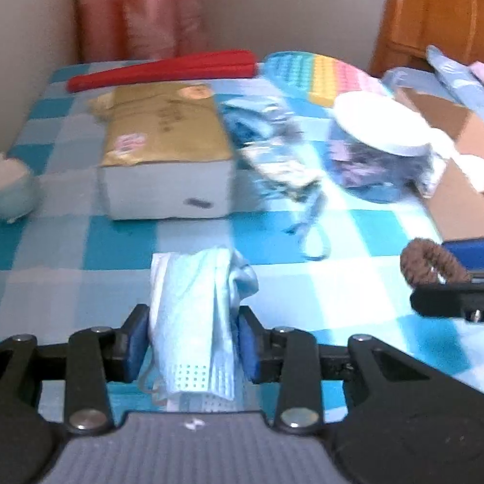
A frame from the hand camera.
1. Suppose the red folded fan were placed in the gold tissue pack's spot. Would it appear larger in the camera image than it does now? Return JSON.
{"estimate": "yes"}
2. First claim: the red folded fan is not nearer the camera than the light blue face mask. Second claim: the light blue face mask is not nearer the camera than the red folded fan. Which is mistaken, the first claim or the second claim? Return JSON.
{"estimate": "the second claim"}
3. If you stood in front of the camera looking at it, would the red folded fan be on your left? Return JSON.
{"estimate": "no"}
